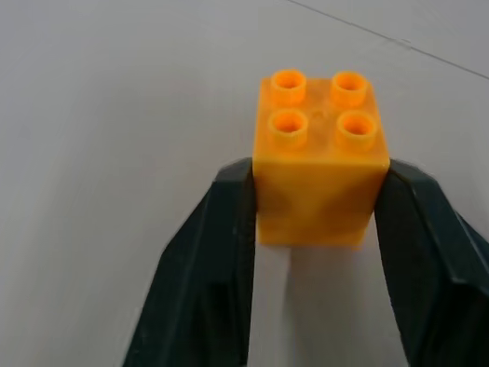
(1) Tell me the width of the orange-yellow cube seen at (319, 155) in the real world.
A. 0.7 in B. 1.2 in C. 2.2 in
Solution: B
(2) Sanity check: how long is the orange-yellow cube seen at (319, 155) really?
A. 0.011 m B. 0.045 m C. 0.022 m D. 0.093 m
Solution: B
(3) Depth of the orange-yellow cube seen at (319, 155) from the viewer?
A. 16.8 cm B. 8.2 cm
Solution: B
